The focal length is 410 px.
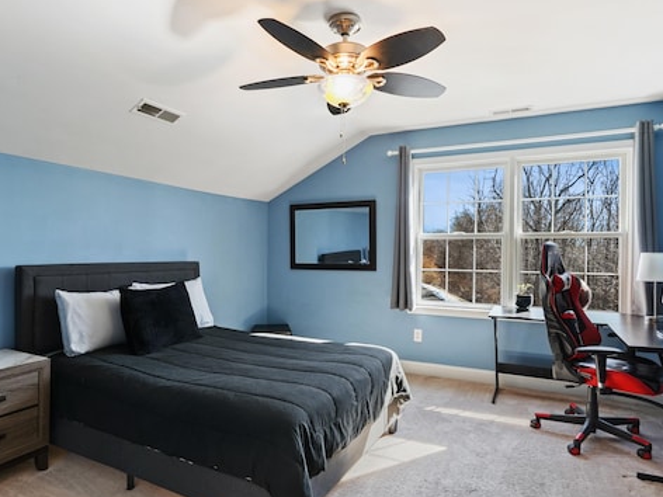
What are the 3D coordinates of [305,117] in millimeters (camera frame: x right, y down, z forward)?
(-229, -1159, 3634)

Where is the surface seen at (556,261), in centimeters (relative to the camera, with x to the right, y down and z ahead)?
(158, 9, 286)

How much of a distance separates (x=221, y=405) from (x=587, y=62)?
9.97ft

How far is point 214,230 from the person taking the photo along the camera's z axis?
4326 mm

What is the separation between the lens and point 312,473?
1755 millimetres

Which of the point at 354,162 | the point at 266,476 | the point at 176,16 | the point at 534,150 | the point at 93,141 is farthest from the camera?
the point at 354,162

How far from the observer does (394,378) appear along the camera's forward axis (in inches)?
110

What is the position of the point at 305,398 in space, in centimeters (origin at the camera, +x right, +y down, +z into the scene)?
(-12, 70, 193)

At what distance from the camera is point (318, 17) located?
87.4 inches

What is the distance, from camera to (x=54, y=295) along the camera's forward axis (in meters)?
2.86

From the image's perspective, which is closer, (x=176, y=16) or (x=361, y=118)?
(x=176, y=16)

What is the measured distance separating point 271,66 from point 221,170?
1.47m

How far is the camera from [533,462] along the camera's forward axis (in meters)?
2.48

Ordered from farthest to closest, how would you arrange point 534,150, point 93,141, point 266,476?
point 534,150, point 93,141, point 266,476

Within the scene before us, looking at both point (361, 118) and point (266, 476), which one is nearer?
point (266, 476)

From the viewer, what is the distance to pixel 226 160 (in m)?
3.83

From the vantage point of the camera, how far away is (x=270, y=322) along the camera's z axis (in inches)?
199

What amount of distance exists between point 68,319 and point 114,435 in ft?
2.99

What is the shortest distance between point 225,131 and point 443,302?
2653 mm

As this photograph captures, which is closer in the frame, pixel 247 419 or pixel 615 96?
pixel 247 419

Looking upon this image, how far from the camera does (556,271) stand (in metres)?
2.84

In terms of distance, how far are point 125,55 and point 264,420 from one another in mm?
2094

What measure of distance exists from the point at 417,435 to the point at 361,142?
9.70 feet
